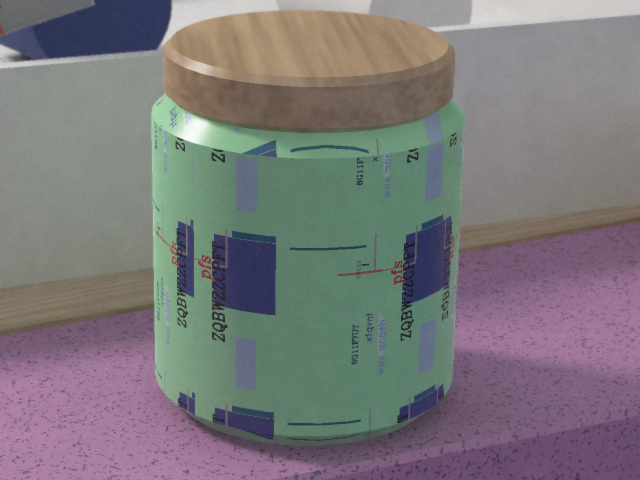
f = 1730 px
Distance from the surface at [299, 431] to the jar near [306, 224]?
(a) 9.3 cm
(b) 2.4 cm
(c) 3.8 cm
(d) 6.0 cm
d
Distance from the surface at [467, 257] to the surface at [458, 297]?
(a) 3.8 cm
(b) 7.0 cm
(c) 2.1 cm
a
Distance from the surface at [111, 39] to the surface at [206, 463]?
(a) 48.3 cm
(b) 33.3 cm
b
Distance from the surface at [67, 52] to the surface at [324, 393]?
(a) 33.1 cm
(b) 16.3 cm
a
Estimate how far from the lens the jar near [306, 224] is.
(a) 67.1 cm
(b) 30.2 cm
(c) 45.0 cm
c
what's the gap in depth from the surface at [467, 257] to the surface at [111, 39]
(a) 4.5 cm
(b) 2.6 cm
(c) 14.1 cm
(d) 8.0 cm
c
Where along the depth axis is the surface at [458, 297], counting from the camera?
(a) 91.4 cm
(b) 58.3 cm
b
